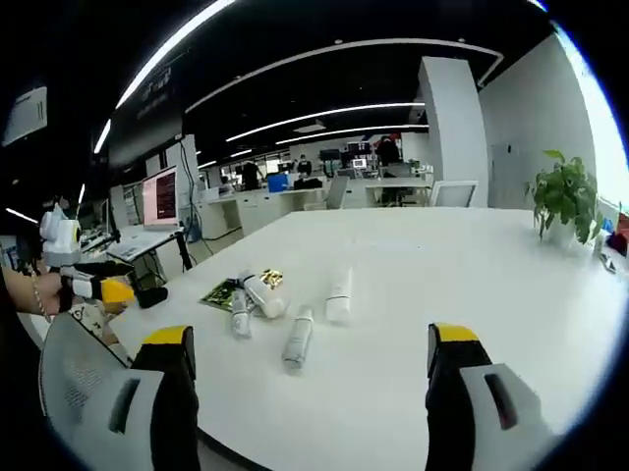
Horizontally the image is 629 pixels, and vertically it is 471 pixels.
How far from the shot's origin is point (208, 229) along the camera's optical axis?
11.811 feet

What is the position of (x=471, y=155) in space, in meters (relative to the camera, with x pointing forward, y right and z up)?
(1.999, 2.125, 1.077)

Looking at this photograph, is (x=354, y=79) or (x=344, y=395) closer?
(x=344, y=395)

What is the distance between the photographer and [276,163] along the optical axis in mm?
5467

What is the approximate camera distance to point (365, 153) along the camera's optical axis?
16.415 ft

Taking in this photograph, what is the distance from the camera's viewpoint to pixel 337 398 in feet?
0.63

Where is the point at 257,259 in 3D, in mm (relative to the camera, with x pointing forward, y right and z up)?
(659, -174, -76)

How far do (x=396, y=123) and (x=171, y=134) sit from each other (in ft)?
20.01

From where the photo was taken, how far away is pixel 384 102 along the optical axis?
4.08 meters

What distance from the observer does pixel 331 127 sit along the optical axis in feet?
17.84

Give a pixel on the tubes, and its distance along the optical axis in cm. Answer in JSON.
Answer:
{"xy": [240, 314], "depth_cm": 34.0}

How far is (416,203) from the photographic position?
3379 millimetres

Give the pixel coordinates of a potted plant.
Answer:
(563,199)

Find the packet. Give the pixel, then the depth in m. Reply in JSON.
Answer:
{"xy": [221, 292], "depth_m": 0.467}

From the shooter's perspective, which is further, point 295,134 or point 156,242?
point 295,134

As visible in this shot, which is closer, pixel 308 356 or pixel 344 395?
pixel 344 395

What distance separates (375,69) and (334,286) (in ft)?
12.77

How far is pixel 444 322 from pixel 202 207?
398.0cm

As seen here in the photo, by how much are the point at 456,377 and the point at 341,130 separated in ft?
20.56

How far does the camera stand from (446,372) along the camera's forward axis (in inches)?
2.21
